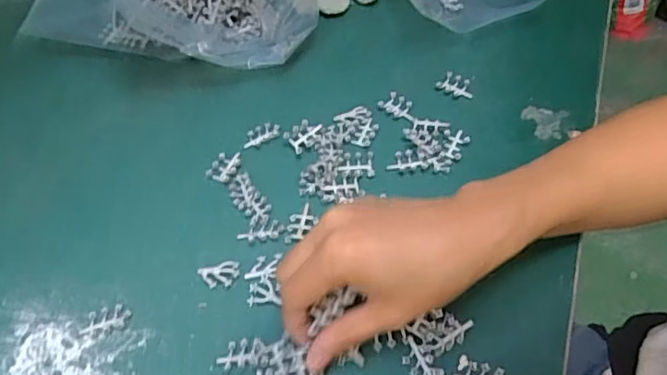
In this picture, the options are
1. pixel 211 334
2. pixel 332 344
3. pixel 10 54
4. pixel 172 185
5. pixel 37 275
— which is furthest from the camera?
pixel 10 54

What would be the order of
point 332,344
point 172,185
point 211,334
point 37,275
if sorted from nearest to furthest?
point 332,344 → point 211,334 → point 37,275 → point 172,185

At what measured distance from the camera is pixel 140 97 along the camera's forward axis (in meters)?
0.453

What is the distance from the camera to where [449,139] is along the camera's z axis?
1.300 ft

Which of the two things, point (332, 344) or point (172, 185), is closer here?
point (332, 344)

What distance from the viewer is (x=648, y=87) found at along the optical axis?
4.996 ft

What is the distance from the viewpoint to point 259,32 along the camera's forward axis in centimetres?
46.3

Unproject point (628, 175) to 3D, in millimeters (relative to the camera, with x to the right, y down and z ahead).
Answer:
(172, -7, 311)

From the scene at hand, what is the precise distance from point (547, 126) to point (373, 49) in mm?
157

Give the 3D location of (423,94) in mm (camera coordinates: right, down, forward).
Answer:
(71, -73, 426)

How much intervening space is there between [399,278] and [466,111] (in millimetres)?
190

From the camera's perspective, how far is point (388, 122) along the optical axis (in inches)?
16.26

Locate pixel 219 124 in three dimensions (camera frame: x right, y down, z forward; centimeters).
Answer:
(-8.6, -4.8, 42.5)

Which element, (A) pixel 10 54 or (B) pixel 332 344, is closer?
(B) pixel 332 344

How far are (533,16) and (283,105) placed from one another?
223 millimetres

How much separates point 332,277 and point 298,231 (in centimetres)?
9.1

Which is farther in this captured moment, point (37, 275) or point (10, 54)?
point (10, 54)

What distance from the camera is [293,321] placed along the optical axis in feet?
0.970

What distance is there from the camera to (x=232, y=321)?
0.333m

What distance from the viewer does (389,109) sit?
420mm

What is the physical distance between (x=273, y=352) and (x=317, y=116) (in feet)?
0.572

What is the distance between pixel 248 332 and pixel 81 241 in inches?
5.36

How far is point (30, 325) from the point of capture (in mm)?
344
